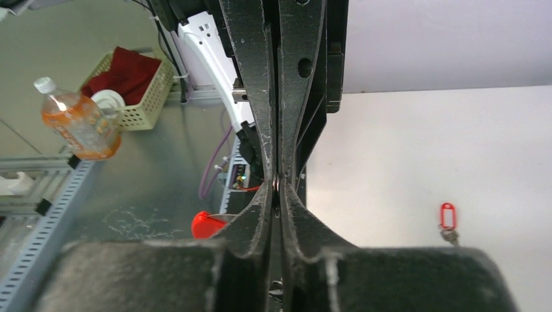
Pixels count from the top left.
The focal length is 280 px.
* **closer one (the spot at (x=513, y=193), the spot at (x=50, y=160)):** spot at (x=513, y=193)
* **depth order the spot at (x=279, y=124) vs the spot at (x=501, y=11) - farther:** spot at (x=501, y=11)
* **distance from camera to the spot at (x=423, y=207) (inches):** 19.9
